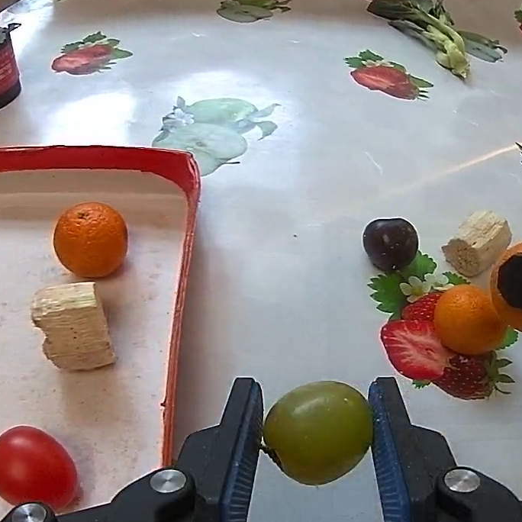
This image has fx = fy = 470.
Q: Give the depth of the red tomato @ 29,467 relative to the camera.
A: Somewhere near 12.8 centimetres.
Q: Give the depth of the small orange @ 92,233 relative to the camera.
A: Somewhere near 19.4 centimetres.
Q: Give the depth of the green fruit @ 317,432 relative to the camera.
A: Somewhere near 10.4 centimetres.
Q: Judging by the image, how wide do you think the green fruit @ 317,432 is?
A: That'd be about 2.7 centimetres.
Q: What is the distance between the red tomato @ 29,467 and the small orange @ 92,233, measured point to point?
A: That's roughly 10.6 centimetres.
